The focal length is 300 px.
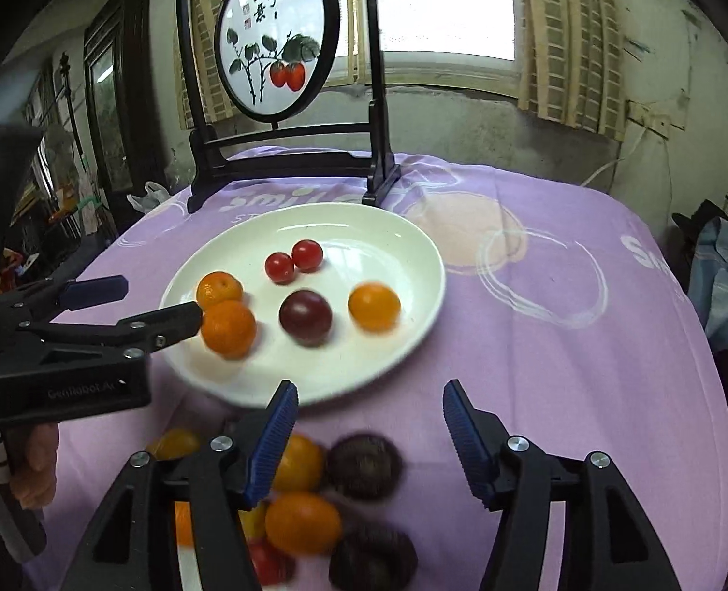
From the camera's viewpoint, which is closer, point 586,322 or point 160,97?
point 586,322

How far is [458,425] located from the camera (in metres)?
0.095

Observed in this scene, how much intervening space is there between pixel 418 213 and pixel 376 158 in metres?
0.095

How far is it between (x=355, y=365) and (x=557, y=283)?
0.208m

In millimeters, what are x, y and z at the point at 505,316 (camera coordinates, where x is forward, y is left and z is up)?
(227, -117, -17)

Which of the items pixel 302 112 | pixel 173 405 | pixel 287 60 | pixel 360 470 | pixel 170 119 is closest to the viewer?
pixel 360 470

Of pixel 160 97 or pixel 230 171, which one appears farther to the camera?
pixel 160 97

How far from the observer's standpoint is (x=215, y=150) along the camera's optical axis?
0.481 metres

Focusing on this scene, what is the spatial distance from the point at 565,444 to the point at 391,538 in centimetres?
12.6

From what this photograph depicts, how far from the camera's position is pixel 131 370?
0.247 feet

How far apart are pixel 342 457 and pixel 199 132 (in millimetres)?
564

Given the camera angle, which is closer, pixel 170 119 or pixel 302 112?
pixel 302 112

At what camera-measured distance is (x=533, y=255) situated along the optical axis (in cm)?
27.8

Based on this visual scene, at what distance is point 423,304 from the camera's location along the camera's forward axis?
8.85 inches

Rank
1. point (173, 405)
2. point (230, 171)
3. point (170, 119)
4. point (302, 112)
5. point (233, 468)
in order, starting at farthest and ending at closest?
point (170, 119) > point (302, 112) > point (230, 171) > point (173, 405) > point (233, 468)

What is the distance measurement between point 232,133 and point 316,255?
1.194 m

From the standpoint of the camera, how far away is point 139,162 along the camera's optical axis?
3.549 ft

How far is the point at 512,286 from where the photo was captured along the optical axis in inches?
9.79

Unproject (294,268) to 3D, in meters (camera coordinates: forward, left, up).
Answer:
(0.294, 0.070, 0.028)

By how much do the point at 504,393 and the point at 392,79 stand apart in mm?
1001

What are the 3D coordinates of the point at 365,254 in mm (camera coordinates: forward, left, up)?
(299, -2, 41)

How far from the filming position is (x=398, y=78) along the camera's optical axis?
79.1 cm

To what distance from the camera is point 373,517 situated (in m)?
0.133
